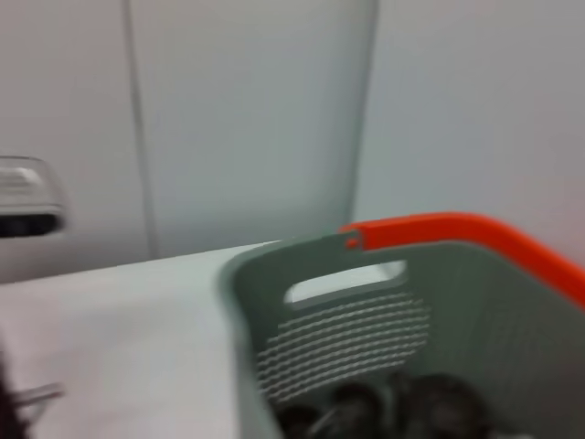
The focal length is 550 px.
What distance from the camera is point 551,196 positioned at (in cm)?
46.8

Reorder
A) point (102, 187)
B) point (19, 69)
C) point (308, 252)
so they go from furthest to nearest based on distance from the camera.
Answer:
point (102, 187) → point (19, 69) → point (308, 252)

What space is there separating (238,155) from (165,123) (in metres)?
0.103

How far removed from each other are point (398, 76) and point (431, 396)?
35.7 cm

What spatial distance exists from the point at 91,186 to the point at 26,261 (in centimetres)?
13.0

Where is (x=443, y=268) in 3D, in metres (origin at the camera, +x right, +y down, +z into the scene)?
(0.128, 0.040, 0.489)

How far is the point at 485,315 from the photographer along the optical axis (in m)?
0.492

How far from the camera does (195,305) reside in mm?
636

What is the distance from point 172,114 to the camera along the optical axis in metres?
0.650

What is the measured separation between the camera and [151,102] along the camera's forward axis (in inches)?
24.93

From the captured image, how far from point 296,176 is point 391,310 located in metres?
0.315

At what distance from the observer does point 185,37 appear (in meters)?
0.604

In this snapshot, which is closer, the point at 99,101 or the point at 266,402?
the point at 266,402

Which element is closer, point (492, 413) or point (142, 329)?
point (492, 413)

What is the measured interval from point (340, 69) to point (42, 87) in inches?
13.34

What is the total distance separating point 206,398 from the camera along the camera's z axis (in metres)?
0.524

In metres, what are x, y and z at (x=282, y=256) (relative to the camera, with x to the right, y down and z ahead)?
(-0.011, 0.025, 0.414)

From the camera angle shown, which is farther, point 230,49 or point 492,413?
point 230,49

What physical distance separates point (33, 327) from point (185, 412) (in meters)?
0.204

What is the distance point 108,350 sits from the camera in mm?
569

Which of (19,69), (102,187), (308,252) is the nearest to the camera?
(308,252)

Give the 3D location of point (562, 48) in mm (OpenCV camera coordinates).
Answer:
(204, -135, 432)

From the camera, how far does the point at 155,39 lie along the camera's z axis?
59.5cm
